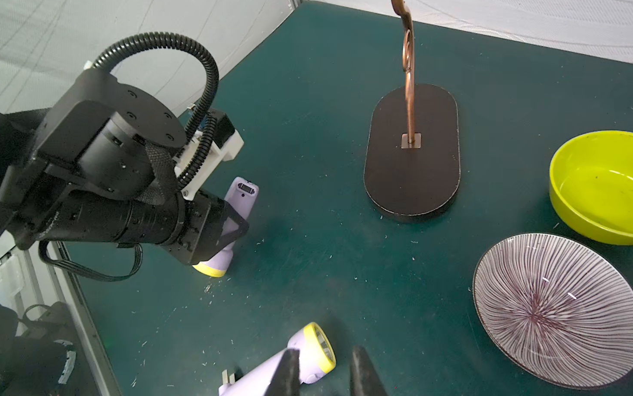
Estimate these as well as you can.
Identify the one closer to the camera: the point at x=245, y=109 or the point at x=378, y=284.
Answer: The point at x=245, y=109 and the point at x=378, y=284 differ in depth, and the closer of them is the point at x=378, y=284.
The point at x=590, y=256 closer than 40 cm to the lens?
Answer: yep
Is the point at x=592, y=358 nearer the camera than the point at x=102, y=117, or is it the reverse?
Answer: In the comparison between the point at x=592, y=358 and the point at x=102, y=117, the closer to the camera is the point at x=102, y=117.
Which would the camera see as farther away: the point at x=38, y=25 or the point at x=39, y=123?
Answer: Comparing the point at x=38, y=25 with the point at x=39, y=123, the object at greater depth is the point at x=38, y=25.
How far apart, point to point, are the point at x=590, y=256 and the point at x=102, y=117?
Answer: The distance separating the point at x=590, y=256 and the point at x=102, y=117 is roughly 39.4 cm.
